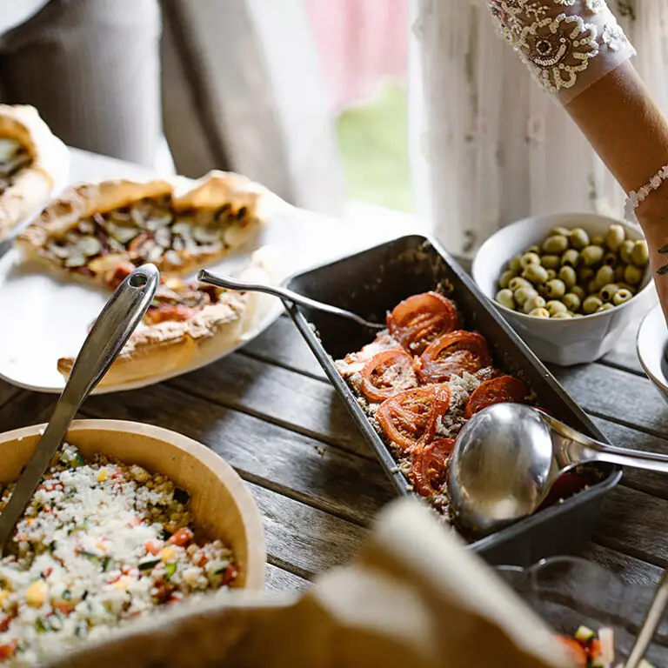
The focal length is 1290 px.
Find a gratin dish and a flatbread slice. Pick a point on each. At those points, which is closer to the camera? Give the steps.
Gratin dish: at (508, 350), depth ≈ 92.5 cm
Flatbread slice: at (146, 225), depth ≈ 118.7 cm
Comparison: 92.5 < 118.7
Answer: gratin dish
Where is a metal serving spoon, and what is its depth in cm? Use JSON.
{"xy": [283, 295], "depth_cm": 97.4}
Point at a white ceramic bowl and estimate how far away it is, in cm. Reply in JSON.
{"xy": [559, 331], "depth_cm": 96.4}
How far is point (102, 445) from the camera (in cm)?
90.0
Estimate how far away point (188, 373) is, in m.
1.044
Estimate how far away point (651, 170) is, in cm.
92.0
